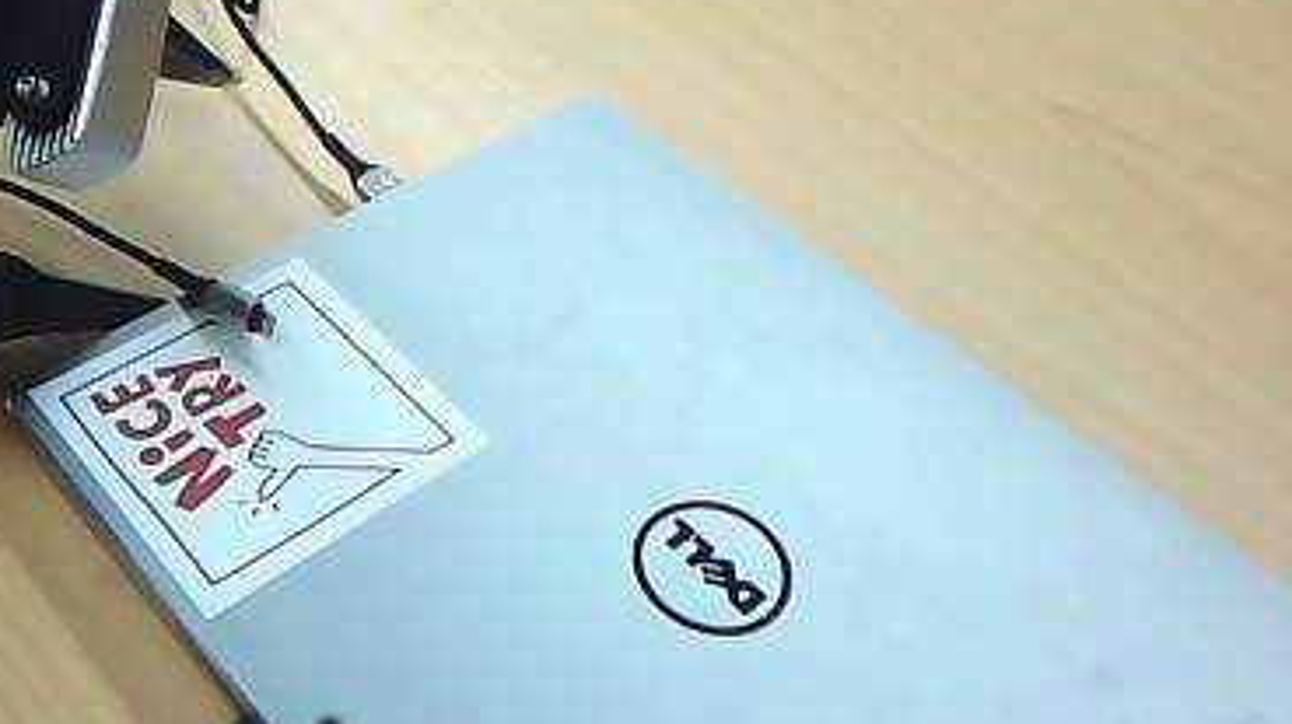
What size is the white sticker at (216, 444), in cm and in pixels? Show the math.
True size ≈ 8.9 cm
Edges: (119, 506), (386, 339)
Apparent size = √((386 − 119)² + (506 − 339)²) = 315 px
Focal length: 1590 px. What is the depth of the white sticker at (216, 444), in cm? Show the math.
Distance = focal length × true size / apparent size = 1590 × 8.9 / 315 = 44.9 cm
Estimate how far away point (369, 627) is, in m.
0.382
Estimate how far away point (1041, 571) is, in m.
0.408
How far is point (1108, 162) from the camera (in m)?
0.575
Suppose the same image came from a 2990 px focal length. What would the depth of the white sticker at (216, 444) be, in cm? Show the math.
Distance = focal length × true size / apparent size = 2990 × 8.9 / 315 = 84.5 cm
